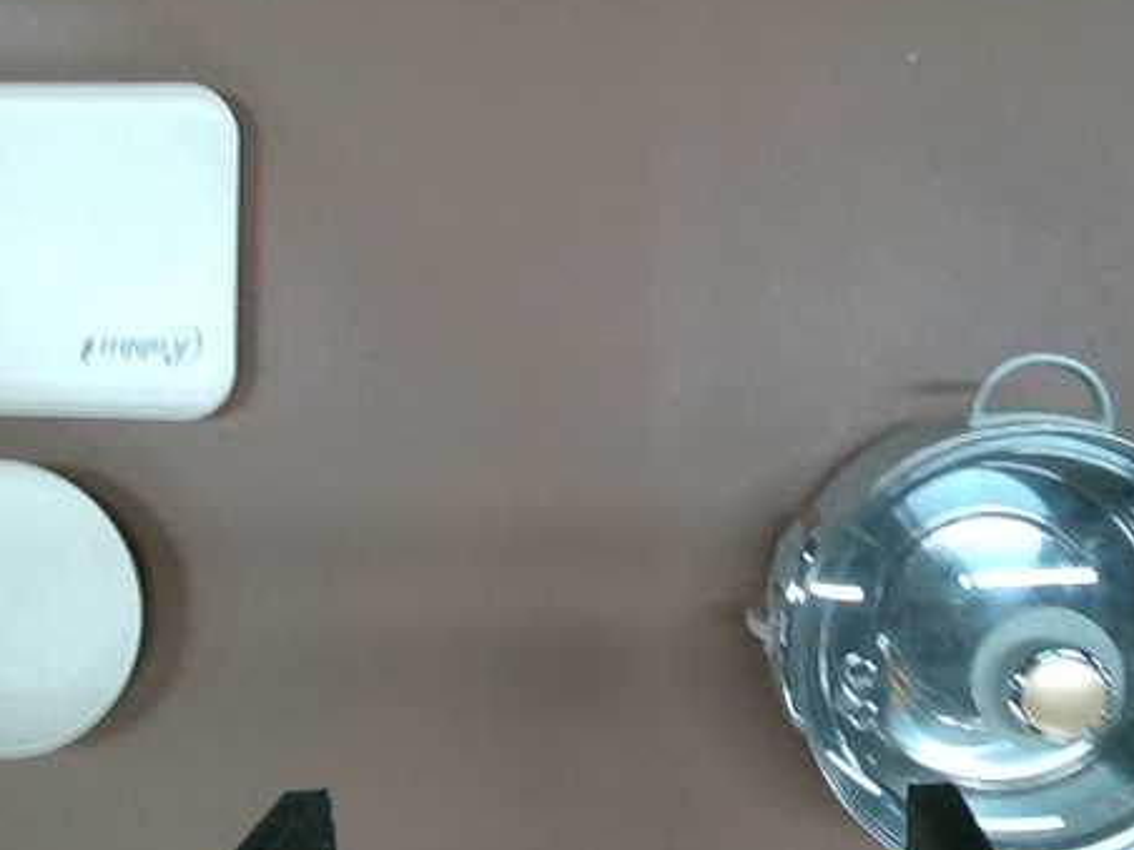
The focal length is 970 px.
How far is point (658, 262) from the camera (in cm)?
62.5
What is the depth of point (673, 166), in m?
0.622
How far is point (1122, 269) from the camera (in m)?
0.601
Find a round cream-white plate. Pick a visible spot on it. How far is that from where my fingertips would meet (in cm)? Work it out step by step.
Where the fingertips would meet: pixel (622, 803), depth ≈ 16.4 cm
Round cream-white plate: pixel (3, 610), depth ≈ 67.1 cm
Ahead = object depth - fingertip depth = 67.1 - 16.4 = 50.7 cm
Right of the fingertips ≈ -46.5 cm
Down from the fingertips ≈ 5.2 cm
Distance = √(ahead² + right² + down²) = √(50.7² + (-46.5)² + 5.2²) = 69.0 cm
